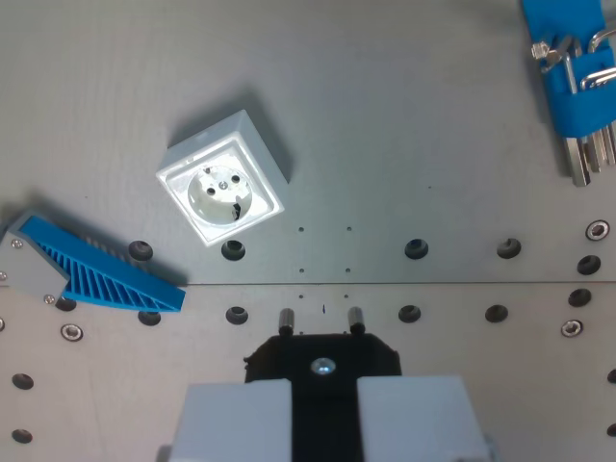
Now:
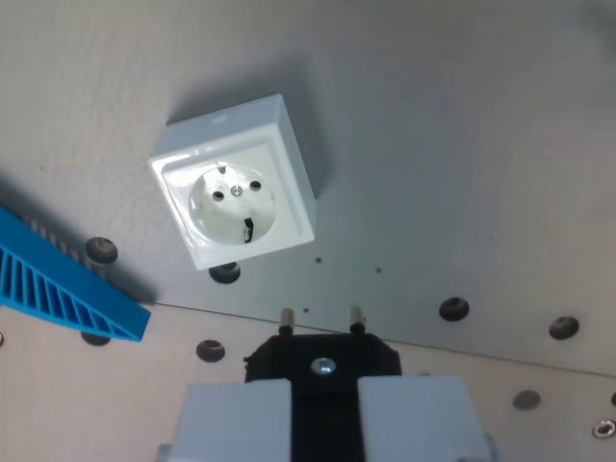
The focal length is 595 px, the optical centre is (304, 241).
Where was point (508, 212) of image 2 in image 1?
[437, 164]
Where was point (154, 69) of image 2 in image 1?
[151, 110]
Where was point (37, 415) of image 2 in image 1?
[117, 390]
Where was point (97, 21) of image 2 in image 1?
[105, 85]
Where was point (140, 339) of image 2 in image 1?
[179, 310]
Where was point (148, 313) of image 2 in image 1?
[183, 292]
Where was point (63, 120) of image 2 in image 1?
[95, 159]
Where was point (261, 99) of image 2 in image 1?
[230, 116]
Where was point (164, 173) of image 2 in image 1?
[167, 181]
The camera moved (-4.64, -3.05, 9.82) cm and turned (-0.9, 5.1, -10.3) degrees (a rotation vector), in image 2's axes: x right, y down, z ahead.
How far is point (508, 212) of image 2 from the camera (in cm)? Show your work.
Same point in image 1: (437, 164)
Lens distortion: small
With the camera's turn undone = (437, 164) rotated by (0.9, -5.1, 10.3) degrees = (395, 176)
Shift in x = 395 - 508 = -113 px
Pixels from centre = 395 - 304 = 91 px
Depth = (focal length × move right - pixels from centre × move ahead) / shift = (595 × (-4.64) - 91 × 9.82) / (-113) = (-2760.8 - 893.62) / (-113) = -3654.42 / (-113) = 32.3 cm
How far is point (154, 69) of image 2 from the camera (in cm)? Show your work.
Same point in image 1: (151, 110)
Lens distortion: small
With the camera's turn undone = (151, 110) rotated by (0.9, -5.1, 10.3) degrees = (120, 66)
Shift in x = 120 - 154 = -34 px
Pixels from centre = 120 - 304 = -184 px
Depth = (focal length × move right - pixels from centre × move ahead) / shift = (595 × (-4.64) - (-184) × 9.82) / (-34) = (-2760.8 - (-1806.88)) / (-34) = -953.92 / (-34) = 28.1 cm
